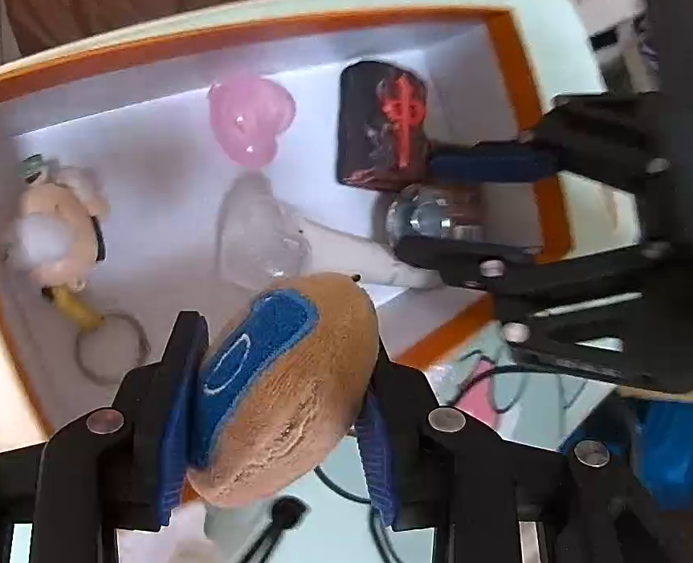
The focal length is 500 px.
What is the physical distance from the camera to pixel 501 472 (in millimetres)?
73

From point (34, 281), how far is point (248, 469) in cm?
11.3

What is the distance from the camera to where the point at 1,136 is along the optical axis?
0.441 ft

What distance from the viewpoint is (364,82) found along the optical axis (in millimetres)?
204

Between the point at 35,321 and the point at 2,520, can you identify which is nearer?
the point at 2,520

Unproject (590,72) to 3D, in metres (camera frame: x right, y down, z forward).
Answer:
(0.241, -0.185, 0.401)

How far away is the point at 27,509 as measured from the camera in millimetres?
64

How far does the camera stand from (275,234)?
0.200 meters

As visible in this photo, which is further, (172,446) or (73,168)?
(73,168)

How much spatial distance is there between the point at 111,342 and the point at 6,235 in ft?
0.196

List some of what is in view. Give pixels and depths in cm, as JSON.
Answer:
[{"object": "orange box", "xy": [529, 83], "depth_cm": 21.3}]

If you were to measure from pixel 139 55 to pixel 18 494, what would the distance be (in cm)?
12.2

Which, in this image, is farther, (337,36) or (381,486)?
(337,36)

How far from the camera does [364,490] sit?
10.19 inches

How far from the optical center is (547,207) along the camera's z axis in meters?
0.239

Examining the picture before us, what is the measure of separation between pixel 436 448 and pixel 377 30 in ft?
0.555

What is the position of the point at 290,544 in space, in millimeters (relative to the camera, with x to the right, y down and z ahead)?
(-24, 140, 234)

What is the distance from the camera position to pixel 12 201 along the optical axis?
0.450 feet
